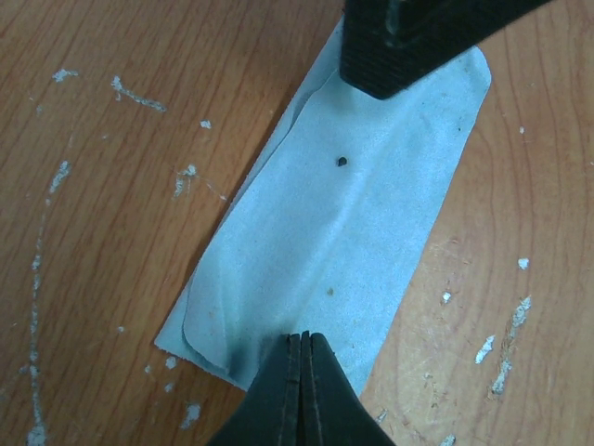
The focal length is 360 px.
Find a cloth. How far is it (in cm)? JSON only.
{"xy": [314, 250], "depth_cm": 10.7}
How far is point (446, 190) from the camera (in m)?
0.121
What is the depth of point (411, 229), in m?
0.117
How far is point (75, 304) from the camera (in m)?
0.103
